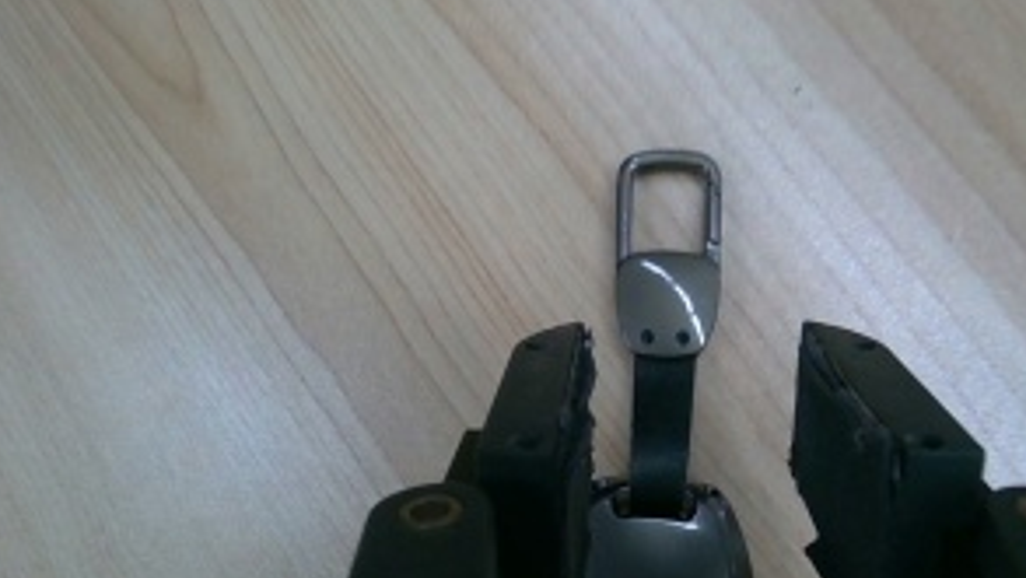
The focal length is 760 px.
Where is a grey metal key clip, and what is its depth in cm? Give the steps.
Position in the image: (670, 281)
Endpoints: (668, 152), (668, 355)
Size in pixels = 355 − 152 = 203 px
Actual size ≈ 4.2 cm
Depth = focal length × actual size / size in pixels = 760 × 4.2 / 203 = 15.7 cm
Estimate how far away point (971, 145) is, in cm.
15.7
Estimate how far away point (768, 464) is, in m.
0.154
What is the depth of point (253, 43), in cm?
16.8
